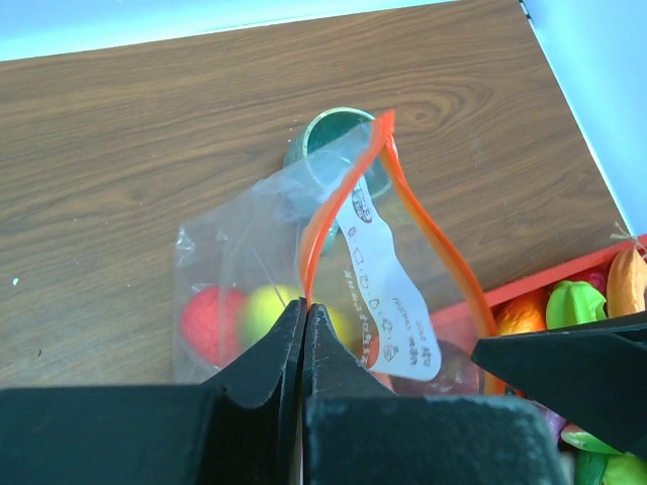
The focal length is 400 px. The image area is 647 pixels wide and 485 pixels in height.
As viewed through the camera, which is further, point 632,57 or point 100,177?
point 632,57

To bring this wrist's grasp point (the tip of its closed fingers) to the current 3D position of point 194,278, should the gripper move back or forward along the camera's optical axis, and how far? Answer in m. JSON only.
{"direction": "forward", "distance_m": 0.224}

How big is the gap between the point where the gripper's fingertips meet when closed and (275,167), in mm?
299

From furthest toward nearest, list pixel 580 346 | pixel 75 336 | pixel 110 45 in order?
pixel 110 45, pixel 75 336, pixel 580 346

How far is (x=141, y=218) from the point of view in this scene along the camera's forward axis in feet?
1.220

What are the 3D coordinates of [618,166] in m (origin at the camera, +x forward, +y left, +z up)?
(0.592, -0.438, 0.121)

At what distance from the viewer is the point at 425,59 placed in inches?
20.38

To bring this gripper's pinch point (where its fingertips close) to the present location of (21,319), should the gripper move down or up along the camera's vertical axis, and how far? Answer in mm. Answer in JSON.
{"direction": "down", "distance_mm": 38}

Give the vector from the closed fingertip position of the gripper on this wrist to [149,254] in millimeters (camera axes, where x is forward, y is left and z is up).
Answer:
(219, 161, 17)

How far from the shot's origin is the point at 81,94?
380 mm

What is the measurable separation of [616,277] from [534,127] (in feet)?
0.807

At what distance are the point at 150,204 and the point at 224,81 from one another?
0.522 ft

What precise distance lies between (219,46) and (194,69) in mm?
41

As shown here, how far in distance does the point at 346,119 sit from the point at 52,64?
290 millimetres

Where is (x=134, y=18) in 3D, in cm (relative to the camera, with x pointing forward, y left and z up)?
(40.3, 20.2, 23.5)

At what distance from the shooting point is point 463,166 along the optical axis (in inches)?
19.58

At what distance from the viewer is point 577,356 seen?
0.520ft

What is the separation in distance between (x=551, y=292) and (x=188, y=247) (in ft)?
1.241

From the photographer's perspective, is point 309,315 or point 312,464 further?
point 309,315

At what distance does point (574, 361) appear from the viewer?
0.160m

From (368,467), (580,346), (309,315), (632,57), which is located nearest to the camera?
(368,467)

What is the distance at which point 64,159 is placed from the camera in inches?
14.30

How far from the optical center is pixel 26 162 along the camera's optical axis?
1.161ft

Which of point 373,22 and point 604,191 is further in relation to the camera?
point 604,191

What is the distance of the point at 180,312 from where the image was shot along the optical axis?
36.2cm

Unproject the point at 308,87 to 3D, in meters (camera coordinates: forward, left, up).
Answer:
(0.456, 0.025, 0.184)
